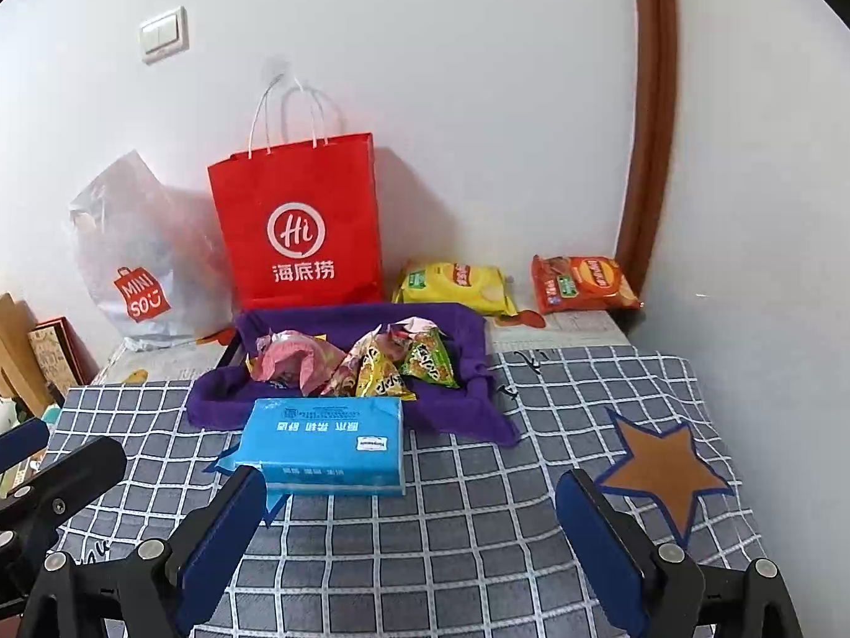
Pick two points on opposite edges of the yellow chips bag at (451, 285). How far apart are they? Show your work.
Physical span: about 17.9 cm
Edges: (401, 276), (512, 296)
Apparent span = sqrt((512 - 401)^2 + (296 - 276)^2) = 113 px
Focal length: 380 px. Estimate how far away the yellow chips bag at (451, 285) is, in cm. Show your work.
Distance from the camera = focal length * physical span / apparent span = 380 * 17.9 / 113 = 60.2 cm
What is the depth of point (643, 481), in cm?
33.4
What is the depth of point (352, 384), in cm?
43.0
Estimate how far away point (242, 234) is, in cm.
49.0
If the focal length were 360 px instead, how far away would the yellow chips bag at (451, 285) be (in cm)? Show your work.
Distance from the camera = focal length * physical span / apparent span = 360 * 17.9 / 113 = 57.0 cm
